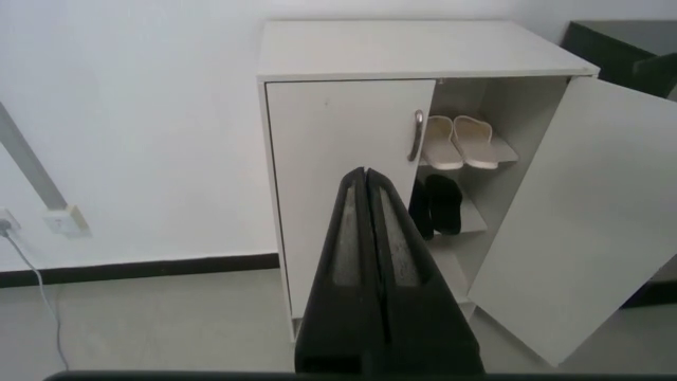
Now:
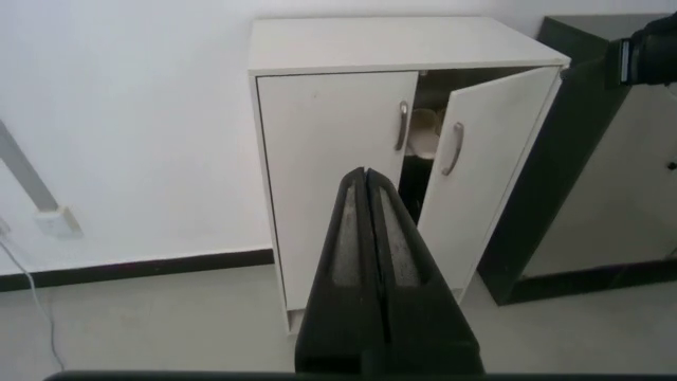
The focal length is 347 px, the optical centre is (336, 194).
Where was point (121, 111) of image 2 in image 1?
[130, 112]
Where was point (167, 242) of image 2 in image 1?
[174, 244]
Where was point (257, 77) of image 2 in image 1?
[266, 83]
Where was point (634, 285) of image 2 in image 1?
[655, 303]
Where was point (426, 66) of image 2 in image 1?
[444, 74]
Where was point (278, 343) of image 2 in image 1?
[282, 350]
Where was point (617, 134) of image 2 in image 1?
hidden
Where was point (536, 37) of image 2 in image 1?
[561, 43]
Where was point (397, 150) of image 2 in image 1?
[410, 161]
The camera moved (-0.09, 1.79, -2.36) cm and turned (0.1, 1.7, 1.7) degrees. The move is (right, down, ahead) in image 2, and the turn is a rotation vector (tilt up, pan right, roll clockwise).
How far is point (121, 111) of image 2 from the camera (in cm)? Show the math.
Same point in image 1: (130, 112)
Lens distortion: small
With the camera's turn undone = (130, 112) rotated by (-0.1, -1.7, -1.7) degrees = (114, 118)
Shift in x = 114 - 121 = -7 px, too small to triangulate
Depth ≈ 76.3 cm
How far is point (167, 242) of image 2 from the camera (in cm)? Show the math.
Same point in image 1: (174, 244)
Lens distortion: small
With the camera's turn undone = (174, 244) rotated by (-0.1, -1.7, -1.7) degrees = (163, 250)
Shift in y = 250 - 242 = 8 px, too small to triangulate
Depth ≈ 102.9 cm
